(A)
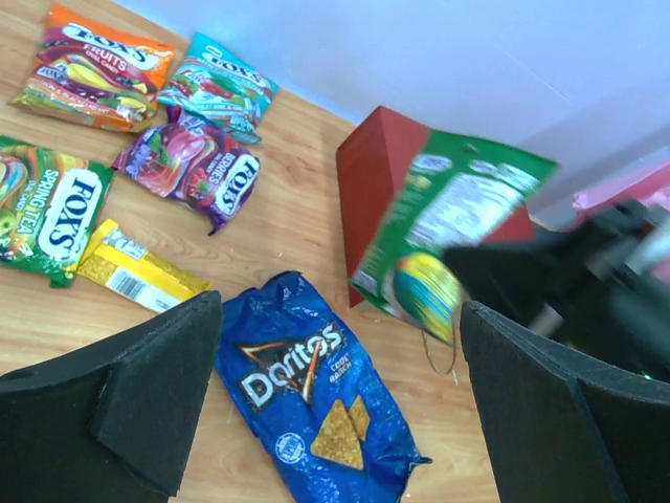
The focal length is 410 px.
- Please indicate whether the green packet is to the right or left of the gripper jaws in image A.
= left
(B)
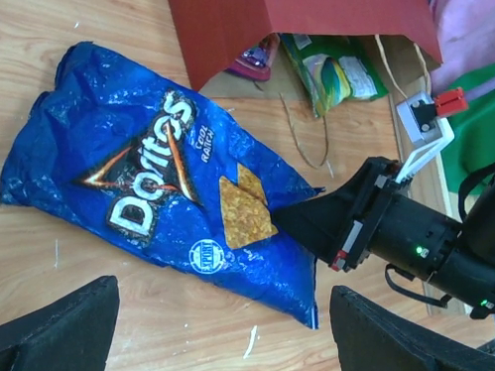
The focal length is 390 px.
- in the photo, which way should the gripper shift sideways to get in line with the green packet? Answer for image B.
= right
